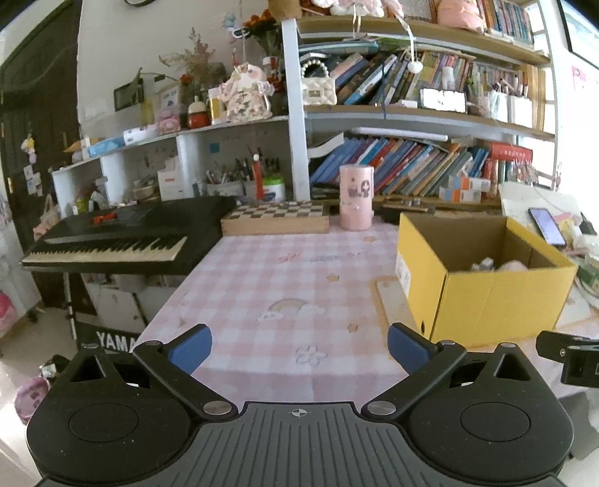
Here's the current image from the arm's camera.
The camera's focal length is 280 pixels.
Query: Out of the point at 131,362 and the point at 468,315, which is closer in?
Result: the point at 131,362
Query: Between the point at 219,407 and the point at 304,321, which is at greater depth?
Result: the point at 304,321
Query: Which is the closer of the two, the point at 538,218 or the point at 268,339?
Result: the point at 268,339
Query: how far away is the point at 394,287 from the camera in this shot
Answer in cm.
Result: 46.6 centimeters
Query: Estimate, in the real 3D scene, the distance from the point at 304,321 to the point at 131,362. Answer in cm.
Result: 33.6 centimeters
